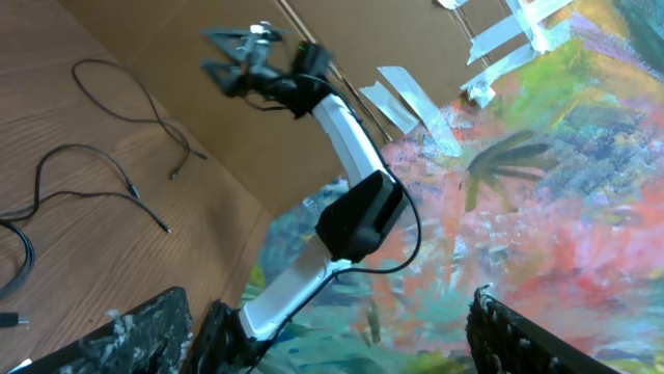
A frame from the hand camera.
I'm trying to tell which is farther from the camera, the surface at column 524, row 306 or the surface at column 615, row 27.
the surface at column 524, row 306

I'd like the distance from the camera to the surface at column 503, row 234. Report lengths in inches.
41.5 inches

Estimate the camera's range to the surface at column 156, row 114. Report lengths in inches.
35.2 inches

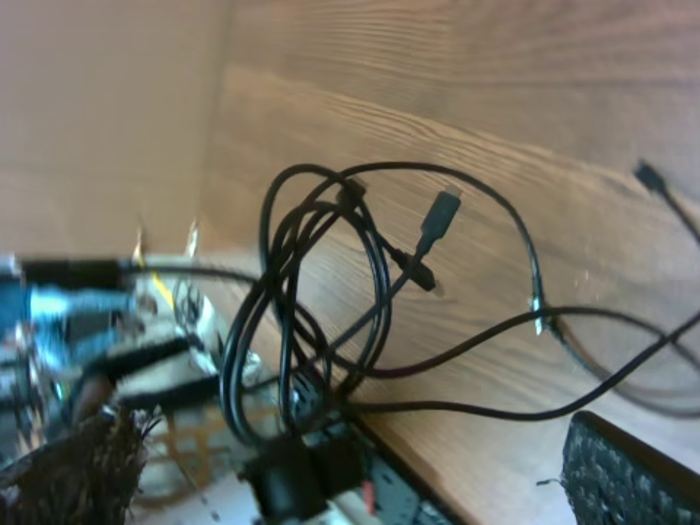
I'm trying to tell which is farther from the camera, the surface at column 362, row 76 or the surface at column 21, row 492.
the surface at column 362, row 76

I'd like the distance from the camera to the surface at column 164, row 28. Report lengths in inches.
30.0 inches

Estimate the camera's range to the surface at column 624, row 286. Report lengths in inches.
14.4 inches

